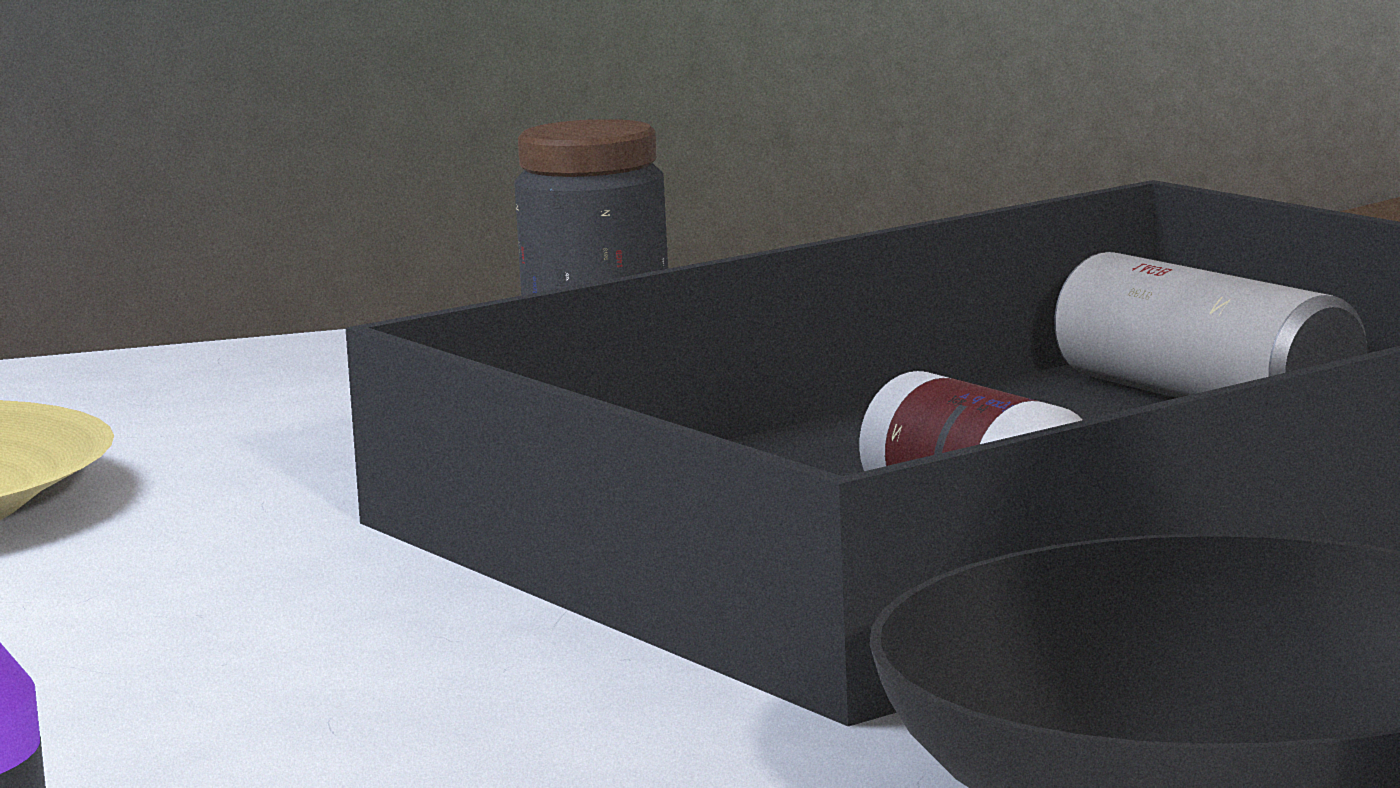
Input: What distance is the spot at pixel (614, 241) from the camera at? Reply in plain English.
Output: From the lens, the spot at pixel (614, 241) is about 1.30 m away.
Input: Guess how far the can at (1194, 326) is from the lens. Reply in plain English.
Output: From where the picture was taken, the can at (1194, 326) is about 1.26 m away.
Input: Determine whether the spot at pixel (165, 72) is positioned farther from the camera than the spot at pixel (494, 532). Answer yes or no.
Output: yes
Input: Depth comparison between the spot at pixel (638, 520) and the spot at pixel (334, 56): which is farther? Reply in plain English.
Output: When the spot at pixel (638, 520) and the spot at pixel (334, 56) are compared by camera distance, the farther is the spot at pixel (334, 56).
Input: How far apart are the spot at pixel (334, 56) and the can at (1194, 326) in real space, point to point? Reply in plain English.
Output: Going straight from the spot at pixel (334, 56) to the can at (1194, 326) covers 2.94 m.
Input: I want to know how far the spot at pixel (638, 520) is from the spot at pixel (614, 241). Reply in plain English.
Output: The 3D distance between the spot at pixel (638, 520) and the spot at pixel (614, 241) comes to 0.29 m.
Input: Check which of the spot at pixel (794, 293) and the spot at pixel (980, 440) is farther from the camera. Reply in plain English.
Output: Between the spot at pixel (794, 293) and the spot at pixel (980, 440), the object deeper in the scene is the spot at pixel (794, 293).
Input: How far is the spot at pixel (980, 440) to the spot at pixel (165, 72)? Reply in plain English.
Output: The distance of the spot at pixel (980, 440) from the spot at pixel (165, 72) is about 2.96 m.
